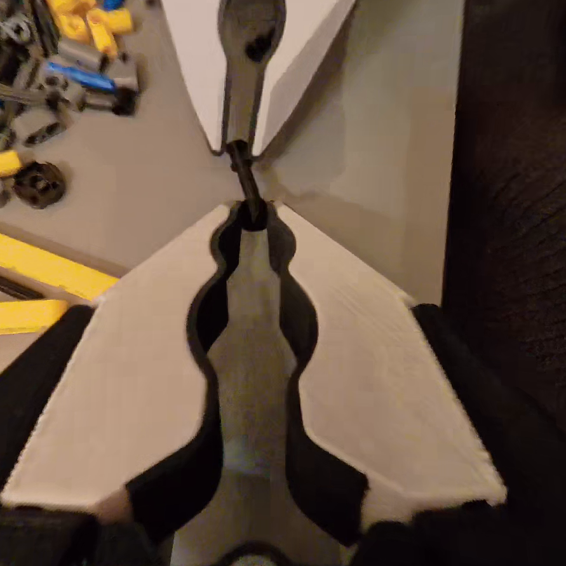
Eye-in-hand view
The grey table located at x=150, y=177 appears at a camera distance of 17.5 centimetres.
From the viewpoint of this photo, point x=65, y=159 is 17.1 centimetres away.
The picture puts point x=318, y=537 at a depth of 15.1 centimetres.
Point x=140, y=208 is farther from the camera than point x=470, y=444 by 9.7 centimetres.
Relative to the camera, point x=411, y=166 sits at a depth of 19.6 centimetres.
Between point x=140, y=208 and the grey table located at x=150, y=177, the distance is 1.2 centimetres.
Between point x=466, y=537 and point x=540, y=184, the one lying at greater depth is point x=540, y=184.
